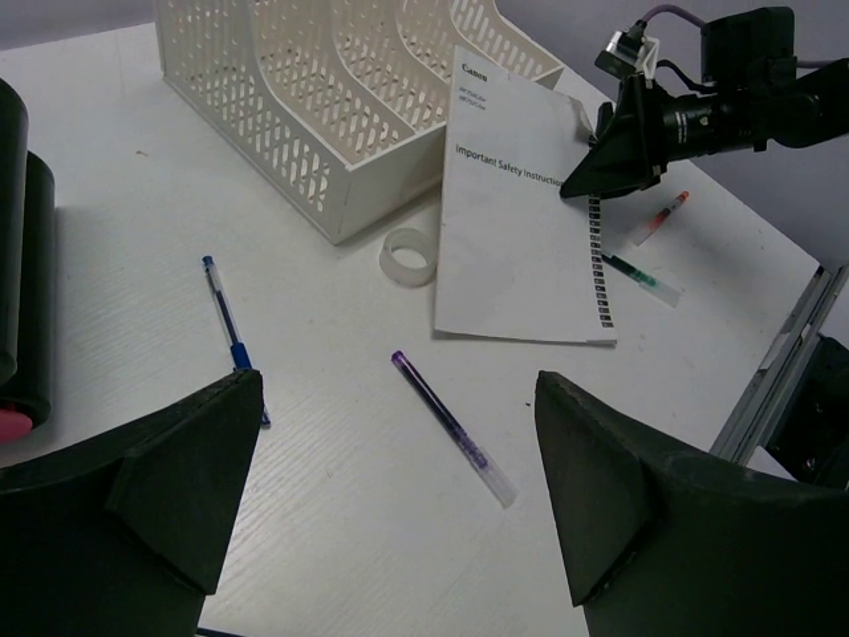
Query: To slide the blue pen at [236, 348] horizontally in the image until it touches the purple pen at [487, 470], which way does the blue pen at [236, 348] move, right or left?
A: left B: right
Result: B
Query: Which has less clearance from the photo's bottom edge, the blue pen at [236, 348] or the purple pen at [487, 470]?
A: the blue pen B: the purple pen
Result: B
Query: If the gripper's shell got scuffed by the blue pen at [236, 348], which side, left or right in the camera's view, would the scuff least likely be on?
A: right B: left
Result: A
